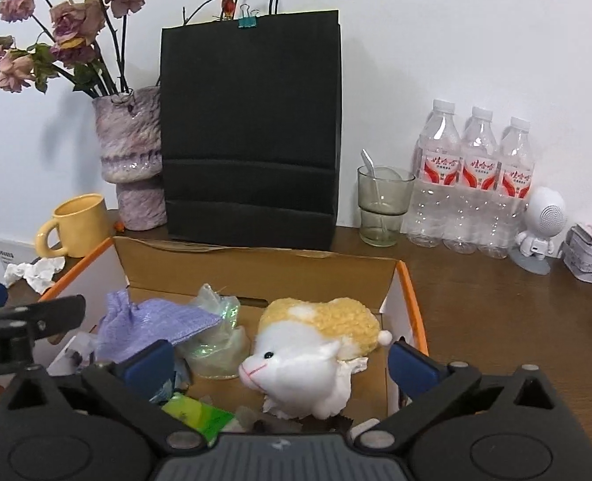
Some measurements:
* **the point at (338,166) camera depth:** 415 mm
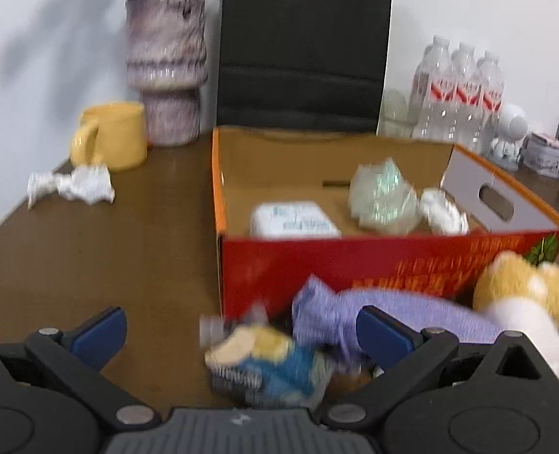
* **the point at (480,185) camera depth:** 409 mm
